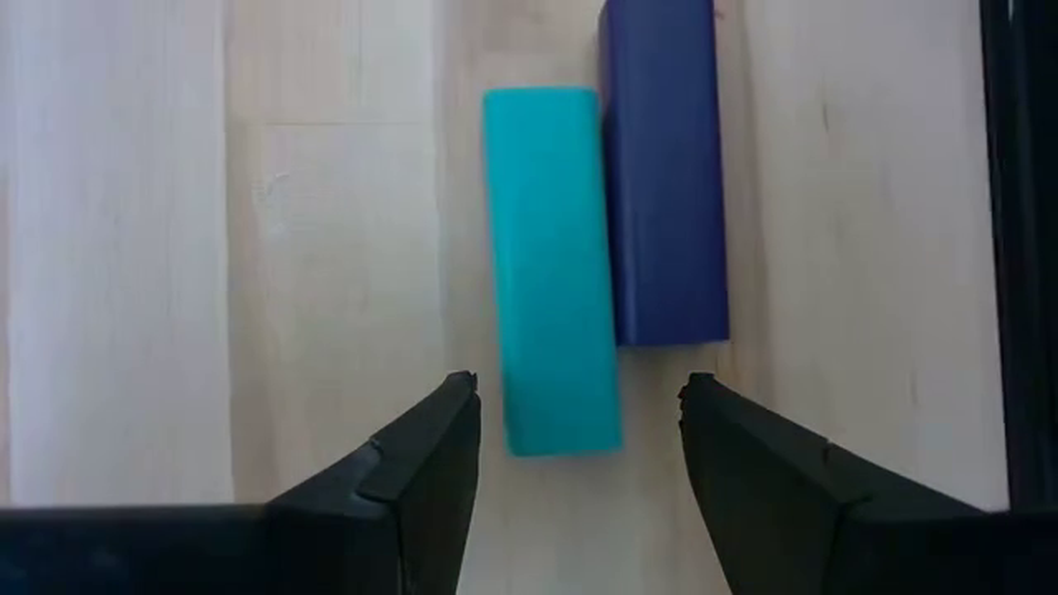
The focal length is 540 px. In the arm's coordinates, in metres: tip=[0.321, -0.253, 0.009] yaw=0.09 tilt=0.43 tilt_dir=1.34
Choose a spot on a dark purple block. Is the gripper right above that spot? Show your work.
Dark purple block: at (655, 32)
Where the gripper would land: (582, 395)
Gap right in the picture ≈ 0.017 m
Gap up in the picture ≈ 0.077 m
Picture right, in the arm's axes = (cos(yaw), sin(yaw)) = (cos(0.09), sin(0.09)) = (0.996, 0.090)
Picture up, in the arm's axes = (-sin(yaw), cos(yaw)) = (-0.090, 0.996)
Move = gap right × picture right + gap up × picture up = 0.017 × (0.996, 0.090) + 0.077 × (-0.090, 0.996) = (0.010, 0.078) m
Target = tip + move = (0.321, -0.253) + (0.010, 0.078) = (0.331, -0.175) m
Length of the move = √(0.010² + 0.078²) = 0.079 m
Lined up (within 0.02 m)? 0.079 ≥ 0.02, so no
